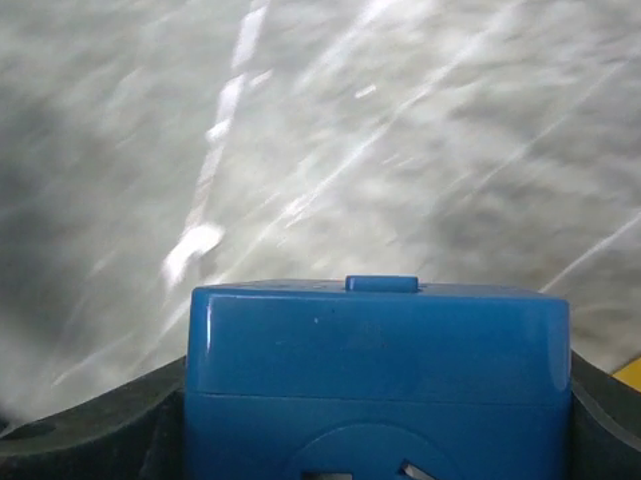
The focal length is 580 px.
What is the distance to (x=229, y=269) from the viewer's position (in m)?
0.229

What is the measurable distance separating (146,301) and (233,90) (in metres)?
0.094

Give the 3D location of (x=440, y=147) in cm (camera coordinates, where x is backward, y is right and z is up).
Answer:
(-18.8, 4.0, 3.0)

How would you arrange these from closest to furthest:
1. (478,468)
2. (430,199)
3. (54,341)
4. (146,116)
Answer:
(478,468) → (430,199) → (146,116) → (54,341)

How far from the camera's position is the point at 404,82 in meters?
0.186

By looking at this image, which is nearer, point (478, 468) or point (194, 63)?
point (478, 468)

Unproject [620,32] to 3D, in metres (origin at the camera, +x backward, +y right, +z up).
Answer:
(-0.159, 0.088, 0.061)

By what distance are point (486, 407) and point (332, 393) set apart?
0.023 meters

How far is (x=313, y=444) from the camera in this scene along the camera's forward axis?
0.088 meters

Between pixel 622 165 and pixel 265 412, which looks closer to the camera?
pixel 265 412

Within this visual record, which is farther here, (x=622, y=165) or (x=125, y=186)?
(x=125, y=186)

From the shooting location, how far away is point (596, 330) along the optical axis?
18.6 centimetres

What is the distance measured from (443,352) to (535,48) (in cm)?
12.1

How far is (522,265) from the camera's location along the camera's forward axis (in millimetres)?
189

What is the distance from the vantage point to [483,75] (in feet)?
0.579

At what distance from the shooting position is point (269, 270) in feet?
0.732

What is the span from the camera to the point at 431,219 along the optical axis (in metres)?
0.196

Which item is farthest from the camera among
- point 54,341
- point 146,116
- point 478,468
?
point 54,341

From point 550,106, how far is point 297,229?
9.7 cm

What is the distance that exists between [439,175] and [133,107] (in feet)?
0.373

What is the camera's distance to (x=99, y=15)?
0.216 m

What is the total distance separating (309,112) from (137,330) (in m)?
0.120

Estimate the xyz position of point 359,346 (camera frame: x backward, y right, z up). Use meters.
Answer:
(-0.088, 0.006, -0.016)
